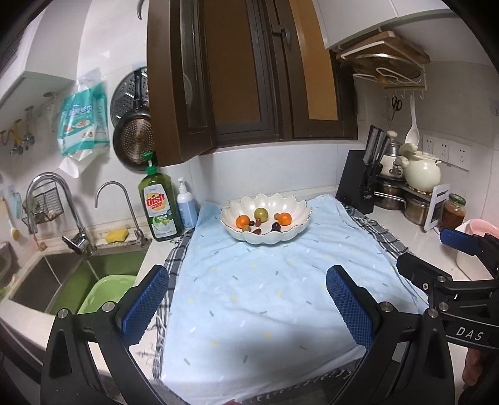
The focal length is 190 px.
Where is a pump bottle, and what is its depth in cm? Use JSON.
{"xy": [186, 206], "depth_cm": 62.7}
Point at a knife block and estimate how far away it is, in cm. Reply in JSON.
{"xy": [359, 184], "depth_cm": 59.8}
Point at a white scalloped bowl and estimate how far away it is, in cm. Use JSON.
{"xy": [293, 231], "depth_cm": 49.0}
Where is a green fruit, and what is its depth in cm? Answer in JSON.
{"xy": [261, 214], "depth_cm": 63.4}
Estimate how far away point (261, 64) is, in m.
0.655
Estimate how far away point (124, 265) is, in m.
0.613
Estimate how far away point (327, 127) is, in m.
0.741
